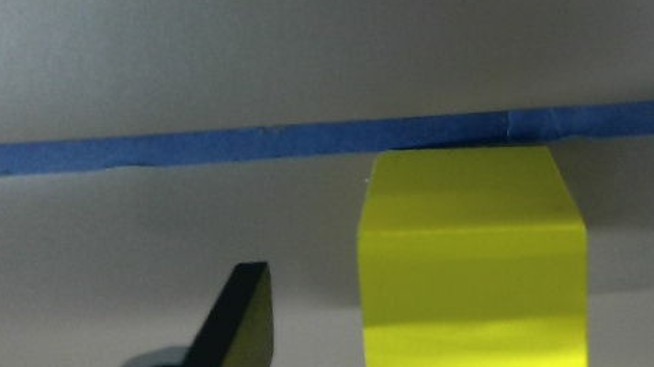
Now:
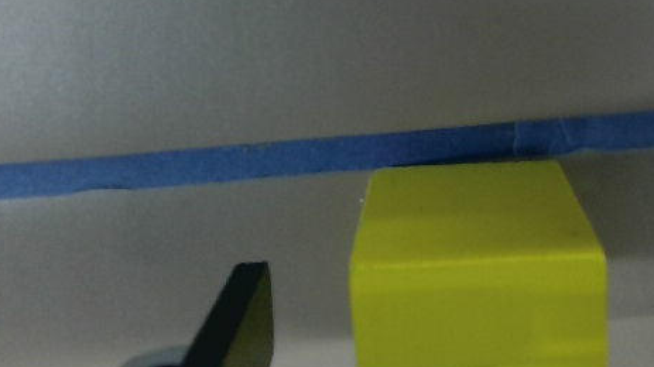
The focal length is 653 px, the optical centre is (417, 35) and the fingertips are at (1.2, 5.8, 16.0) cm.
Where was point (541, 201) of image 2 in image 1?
[531, 181]
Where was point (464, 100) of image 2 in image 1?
[462, 90]
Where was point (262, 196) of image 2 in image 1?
[276, 175]
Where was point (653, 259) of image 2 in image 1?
[633, 238]
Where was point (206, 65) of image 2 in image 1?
[227, 53]
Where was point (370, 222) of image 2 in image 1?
[375, 198]
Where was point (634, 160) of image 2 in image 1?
[618, 146]
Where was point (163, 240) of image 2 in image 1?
[183, 214]
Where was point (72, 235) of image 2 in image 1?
[99, 208]
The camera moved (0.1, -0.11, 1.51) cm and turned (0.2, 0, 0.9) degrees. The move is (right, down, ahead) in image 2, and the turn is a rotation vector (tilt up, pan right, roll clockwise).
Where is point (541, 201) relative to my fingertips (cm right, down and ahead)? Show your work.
Same point in image 1: (531, 181)
Lens distortion: small
Without the rotation = (531, 181) rotated by (-0.2, 0, -0.9) degrees = (533, 182)
Shift in y = 182 − 201 = -19 px
Pixels from centre = 182 − 35 = 147 px
Depth = (focal length × move down − pixels from centre × move ahead) ÷ shift = (653 × (-0.11) − 147 × 1.51) ÷ (-19) = (-71.83 − 221.97) ÷ (-19) = -293.8 ÷ (-19) = 15.5 cm
Right of the camera = (x − centre x) × depth ÷ focal length = (541 − 417) × 15.5 ÷ 653 = 2.9 cm
Down from the camera = (y − centre y) × depth ÷ focal length = (201 − 35) × 15.5 ÷ 653 = 3.9 cm
Offset = (right, down, depth) − fingertips = (2.9, 3.9, 15.5) − (1.2, 5.8, 16.0) = (1.7, -1.9, -0.5) cm
Is that point where the fingertips would close? no
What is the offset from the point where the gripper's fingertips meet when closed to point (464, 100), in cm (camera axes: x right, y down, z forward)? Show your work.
Same point in image 1: (462, 90)
Lens distortion: small
Without the rotation = (462, 90) rotated by (-0.2, 0, -0.9) degrees = (463, 92)
Shift in y = 92 − 100 = -8 px, too small to triangulate
Depth by eye ≈ 17.2 cm
Right of the camera = (x − centre x) × depth ÷ focal length = (464 − 417) × 17.2 ÷ 653 = 1.2 cm
Down from the camera = (y − centre y) × depth ÷ focal length = (100 − 35) × 17.2 ÷ 653 = 1.7 cm
Offset = (right, down, depth) − fingertips = (1.2, 1.7, 17.2) − (1.2, 5.8, 16.0) = (0.0, -4.1, 1.2) cm
Is that point where the fingertips would close? no
